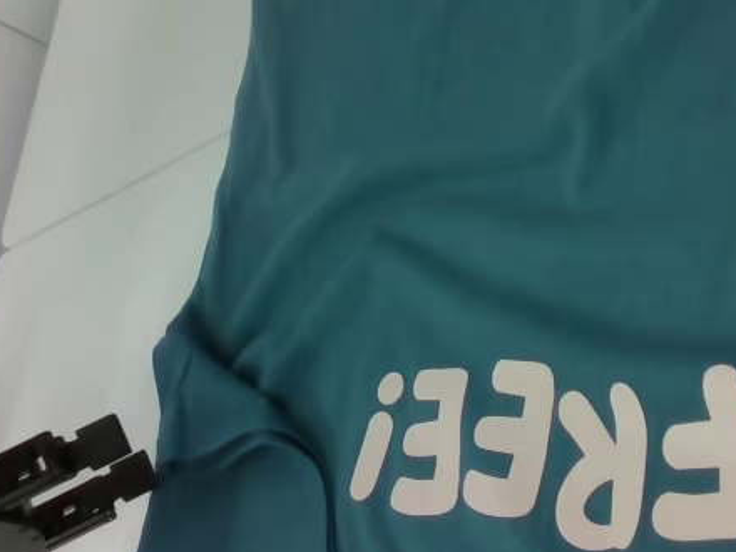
the point at 624,340 or the point at 305,206 farther away ... The point at 305,206.
the point at 485,390 camera depth ... 36.0 centimeters.
the point at 290,460 depth from viewpoint ... 43.3 centimeters.
range offset the point at 233,459 behind the point at 504,275 ... 9.0 centimeters.
